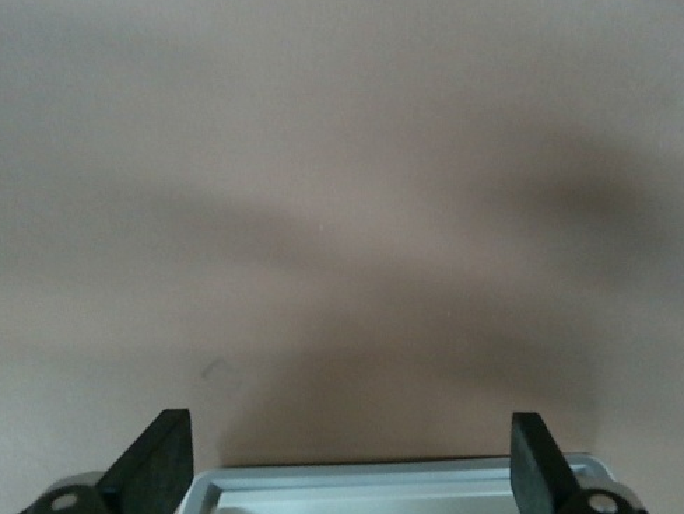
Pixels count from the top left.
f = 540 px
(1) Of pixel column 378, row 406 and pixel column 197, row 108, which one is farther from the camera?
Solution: Pixel column 378, row 406.
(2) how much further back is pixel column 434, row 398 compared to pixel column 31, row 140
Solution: 5.3 cm.
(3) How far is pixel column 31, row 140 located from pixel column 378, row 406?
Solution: 26.4 cm.
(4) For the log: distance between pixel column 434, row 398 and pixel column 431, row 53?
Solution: 22.0 cm.
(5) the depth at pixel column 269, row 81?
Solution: 29.4 cm.
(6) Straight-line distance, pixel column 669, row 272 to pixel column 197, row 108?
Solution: 30.0 cm.
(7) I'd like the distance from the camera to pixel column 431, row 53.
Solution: 28.5 cm.
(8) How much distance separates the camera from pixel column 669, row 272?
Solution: 32.5 cm.
